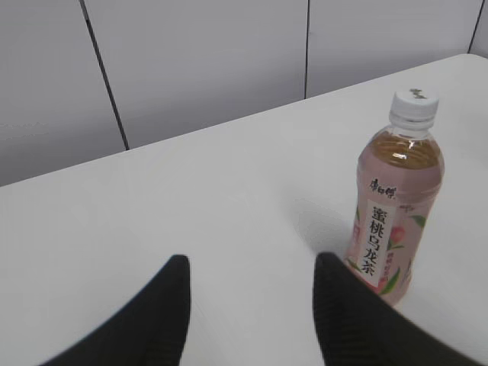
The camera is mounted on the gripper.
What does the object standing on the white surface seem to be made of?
Clear plastic

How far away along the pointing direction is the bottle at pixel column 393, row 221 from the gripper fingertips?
The bottle at pixel column 393, row 221 is 6.6in ahead.

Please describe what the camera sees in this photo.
A drink bottle with a pinkish body, Chinese writing and a white cap stands on the right side of a plain white surface. Behind the surface is a grey background with thin dark vertical lines. Two dark, blurry gripper fingers reach in from the bottom edge.

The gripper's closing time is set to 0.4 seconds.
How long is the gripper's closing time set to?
0.4 seconds

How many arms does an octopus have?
Eight

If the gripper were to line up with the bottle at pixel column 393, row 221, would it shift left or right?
Confirmed: right.

